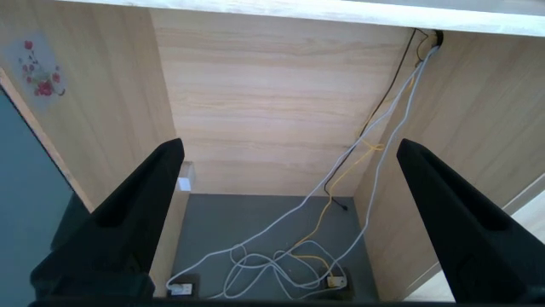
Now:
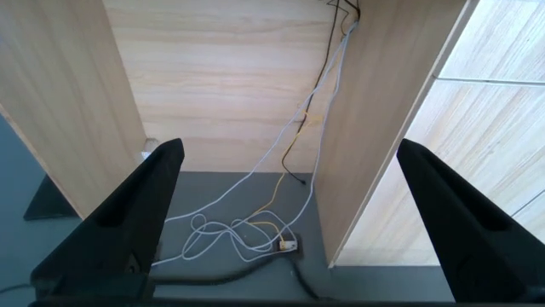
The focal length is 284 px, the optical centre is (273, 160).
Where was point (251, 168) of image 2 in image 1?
[292, 192]
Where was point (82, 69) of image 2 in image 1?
[133, 100]
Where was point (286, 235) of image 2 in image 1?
[334, 271]
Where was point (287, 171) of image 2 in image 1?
[328, 196]
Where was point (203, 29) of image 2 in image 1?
[261, 50]
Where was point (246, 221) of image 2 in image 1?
[289, 253]
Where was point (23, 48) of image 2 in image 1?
[85, 87]
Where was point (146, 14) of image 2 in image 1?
[199, 33]
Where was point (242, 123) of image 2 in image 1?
[287, 147]
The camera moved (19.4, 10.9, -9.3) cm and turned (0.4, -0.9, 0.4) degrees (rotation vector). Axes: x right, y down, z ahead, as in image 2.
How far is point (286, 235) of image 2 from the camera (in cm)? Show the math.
In image 1: (334, 271)
Lens distortion: small
Without the rotation = (334, 271) rotated by (-0.4, 0.9, -0.4) degrees = (340, 273)
Shift in x = 340 - 286 = 54 px
Pixels from centre = 340 - 273 = 67 px
Depth = (focal length * move right - pixels from centre * move ahead) / shift = (284 * 19.4 - 67 * (-9.3)) / 54 = (5509.6 - (-623.1)) / 54 = 6132.7 / 54 = 113.6 cm
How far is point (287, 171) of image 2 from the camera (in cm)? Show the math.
In image 1: (328, 196)
Lens distortion: small
Without the rotation = (328, 196) rotated by (-0.4, 0.9, -0.4) degrees = (333, 198)
Shift in x = 333 - 287 = 46 px
Pixels from centre = 333 - 273 = 60 px
Depth = (focal length * move right - pixels from centre * move ahead) / shift = (284 * 19.4 - 60 * (-9.3)) / 46 = (5509.6 - (-558)) / 46 = 6067.6 / 46 = 131.9 cm
